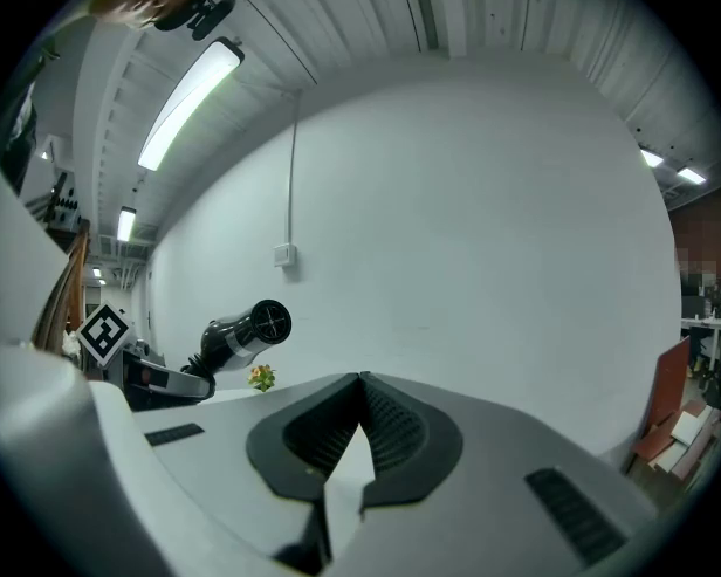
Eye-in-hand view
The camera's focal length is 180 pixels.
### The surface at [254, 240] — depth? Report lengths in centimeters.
79.7 cm

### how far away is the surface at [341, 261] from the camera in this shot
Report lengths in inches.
24.4 in

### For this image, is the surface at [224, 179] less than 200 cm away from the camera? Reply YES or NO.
YES

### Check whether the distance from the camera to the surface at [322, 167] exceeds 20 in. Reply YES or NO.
YES

